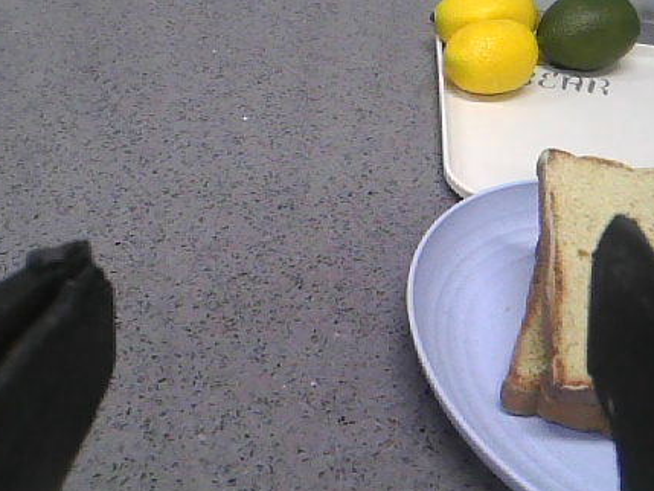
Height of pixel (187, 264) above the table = 0 inches
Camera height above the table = 10 inches
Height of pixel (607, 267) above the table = 8 inches
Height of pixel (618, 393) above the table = 7 inches
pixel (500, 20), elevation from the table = 2 inches
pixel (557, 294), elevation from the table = 2 inches
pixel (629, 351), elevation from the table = 8 inches
